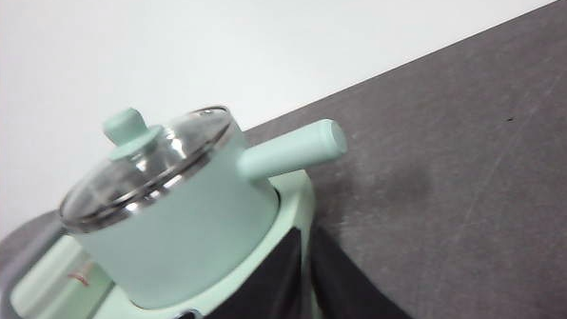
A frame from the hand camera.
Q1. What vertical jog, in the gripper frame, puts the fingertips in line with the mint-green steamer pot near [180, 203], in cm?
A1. 8.1 cm down

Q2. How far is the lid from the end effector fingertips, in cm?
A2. 24.0 cm

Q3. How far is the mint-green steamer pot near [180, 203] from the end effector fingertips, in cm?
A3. 20.1 cm

